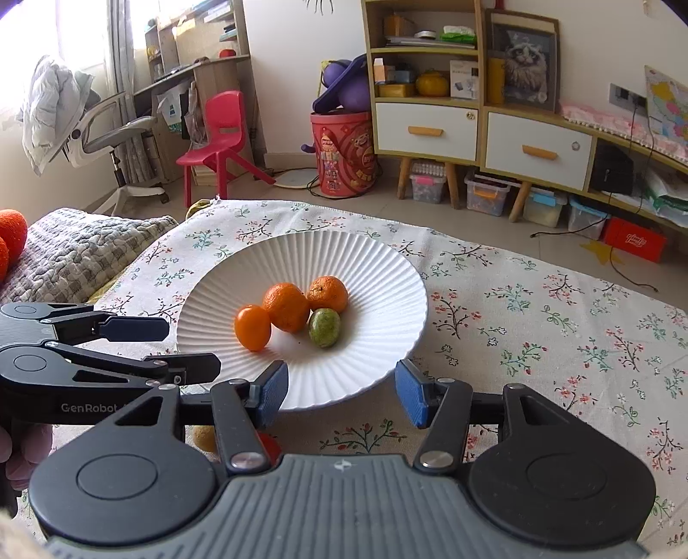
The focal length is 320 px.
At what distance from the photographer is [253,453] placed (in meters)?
0.06

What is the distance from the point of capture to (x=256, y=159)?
173.3cm

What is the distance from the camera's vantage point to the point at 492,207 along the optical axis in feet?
3.48

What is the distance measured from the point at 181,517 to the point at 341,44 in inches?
60.48

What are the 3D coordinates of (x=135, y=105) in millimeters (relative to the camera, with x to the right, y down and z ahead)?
(-1337, -1210, 1483)

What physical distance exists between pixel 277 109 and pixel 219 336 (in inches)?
62.09

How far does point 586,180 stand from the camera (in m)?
0.77

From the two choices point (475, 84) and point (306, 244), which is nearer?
point (306, 244)

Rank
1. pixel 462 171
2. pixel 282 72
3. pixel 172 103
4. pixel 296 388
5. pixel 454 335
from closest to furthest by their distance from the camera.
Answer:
pixel 296 388 → pixel 454 335 → pixel 462 171 → pixel 282 72 → pixel 172 103

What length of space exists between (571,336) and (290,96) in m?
1.60

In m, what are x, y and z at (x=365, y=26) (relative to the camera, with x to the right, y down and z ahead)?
(0.079, -0.896, 0.802)

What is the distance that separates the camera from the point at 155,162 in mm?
1722

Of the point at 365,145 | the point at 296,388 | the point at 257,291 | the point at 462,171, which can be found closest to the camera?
the point at 296,388

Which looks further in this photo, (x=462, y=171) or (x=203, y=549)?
(x=462, y=171)

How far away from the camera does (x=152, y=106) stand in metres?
1.51

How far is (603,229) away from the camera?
2.867 feet

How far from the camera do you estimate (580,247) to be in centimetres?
90.2

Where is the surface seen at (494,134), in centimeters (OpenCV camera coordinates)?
(49.0, -50.6, 85.4)

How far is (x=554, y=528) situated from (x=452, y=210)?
1.22m

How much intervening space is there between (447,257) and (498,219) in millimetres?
886

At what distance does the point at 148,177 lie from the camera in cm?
172.3

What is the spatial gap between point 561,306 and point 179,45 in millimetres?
2490

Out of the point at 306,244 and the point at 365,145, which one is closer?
the point at 306,244
